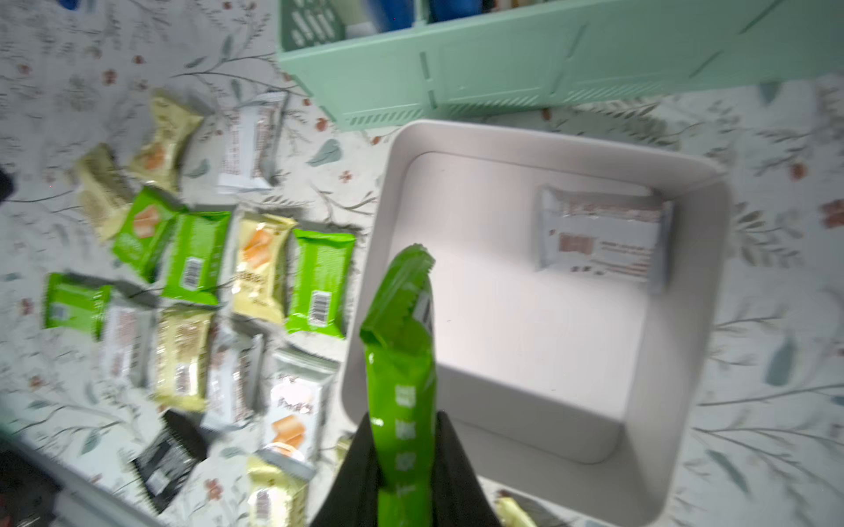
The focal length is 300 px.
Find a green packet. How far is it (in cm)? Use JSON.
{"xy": [326, 249], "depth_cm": 24.1}
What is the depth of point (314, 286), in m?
0.239
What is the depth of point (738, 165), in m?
0.197
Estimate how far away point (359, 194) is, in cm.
25.2
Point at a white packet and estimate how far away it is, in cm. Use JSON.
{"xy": [247, 172], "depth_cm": 25.7}
